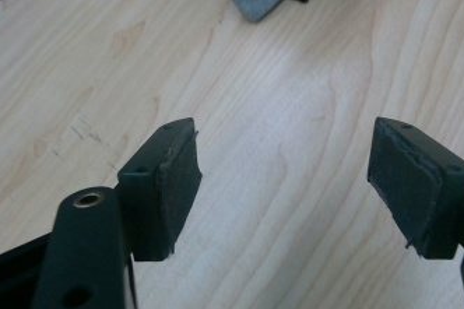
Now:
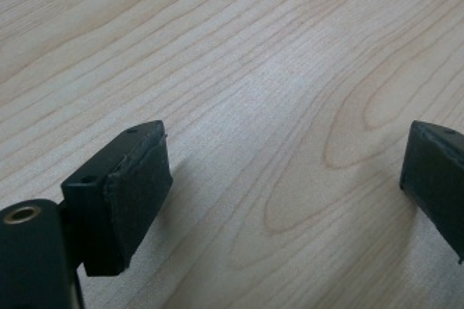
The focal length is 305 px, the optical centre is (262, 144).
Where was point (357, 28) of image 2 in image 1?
[424, 280]
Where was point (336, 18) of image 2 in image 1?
[401, 270]
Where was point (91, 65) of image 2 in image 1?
out of view
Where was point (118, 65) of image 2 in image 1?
out of view
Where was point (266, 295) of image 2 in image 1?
out of view
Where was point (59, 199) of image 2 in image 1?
on the gripper
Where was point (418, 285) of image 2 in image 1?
out of view
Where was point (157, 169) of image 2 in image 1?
on the gripper
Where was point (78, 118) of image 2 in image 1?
out of view
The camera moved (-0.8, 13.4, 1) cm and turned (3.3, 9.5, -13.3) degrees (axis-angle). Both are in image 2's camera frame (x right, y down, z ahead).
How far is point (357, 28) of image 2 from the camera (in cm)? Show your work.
Match in image 1: (424, 280)
Lens distortion: small
Corrected for the turn = (424, 280) rotated by (-3.3, -9.5, 13.3) degrees = (333, 319)
Shift in y = 319 - 28 = 291 px
Pixels from centre = 319 - 144 = 175 px
Depth = (focal length * move down - pixels from centre * move ahead) / shift = (305 * 13.4 - 175 * 1) / 291 = (4087 - 175) / 291 = 3912 / 291 = 13.4 cm
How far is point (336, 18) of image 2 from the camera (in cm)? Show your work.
Match in image 1: (401, 270)
Lens distortion: small
Corrected for the turn = (401, 270) rotated by (-3.3, -9.5, 13.3) degrees = (314, 306)
Shift in y = 306 - 18 = 288 px
Pixels from centre = 306 - 144 = 162 px
Depth = (focal length * move down - pixels from centre * move ahead) / shift = (305 * 13.4 - 162 * 1) / 288 = (4087 - 162) / 288 = 3925 / 288 = 13.6 cm
